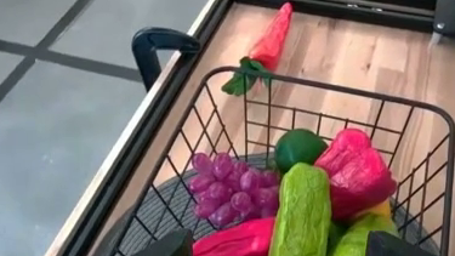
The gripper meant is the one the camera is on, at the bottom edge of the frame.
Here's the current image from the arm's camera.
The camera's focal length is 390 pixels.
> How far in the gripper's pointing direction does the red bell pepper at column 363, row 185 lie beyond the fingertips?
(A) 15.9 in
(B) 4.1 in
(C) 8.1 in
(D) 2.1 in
C
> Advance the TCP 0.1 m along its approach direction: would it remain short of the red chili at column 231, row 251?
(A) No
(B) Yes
B
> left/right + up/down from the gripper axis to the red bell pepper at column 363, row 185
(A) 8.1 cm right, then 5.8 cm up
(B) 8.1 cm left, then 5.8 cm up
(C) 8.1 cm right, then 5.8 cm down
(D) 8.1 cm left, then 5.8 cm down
C
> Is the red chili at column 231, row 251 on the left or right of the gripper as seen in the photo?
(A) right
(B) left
B
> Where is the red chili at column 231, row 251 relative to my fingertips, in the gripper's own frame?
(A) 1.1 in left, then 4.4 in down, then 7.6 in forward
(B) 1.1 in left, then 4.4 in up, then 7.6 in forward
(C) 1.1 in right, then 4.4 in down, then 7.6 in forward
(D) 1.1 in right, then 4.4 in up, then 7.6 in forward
A
